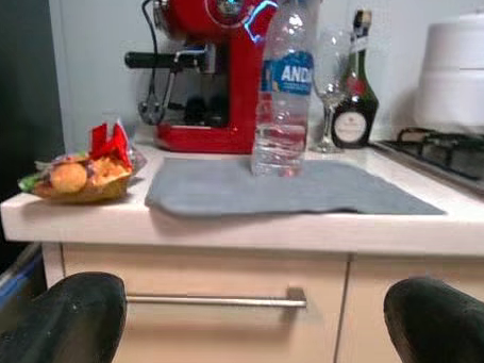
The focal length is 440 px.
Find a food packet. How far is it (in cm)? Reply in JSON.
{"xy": [92, 176], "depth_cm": 36.9}
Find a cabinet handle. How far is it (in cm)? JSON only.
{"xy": [296, 300], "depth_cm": 42.9}
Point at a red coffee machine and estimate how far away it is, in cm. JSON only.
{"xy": [222, 23], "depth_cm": 63.2}
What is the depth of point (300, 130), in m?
0.498
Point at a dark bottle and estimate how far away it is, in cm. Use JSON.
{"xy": [354, 114], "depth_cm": 78.1}
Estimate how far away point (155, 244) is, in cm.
40.1
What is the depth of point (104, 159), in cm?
38.2
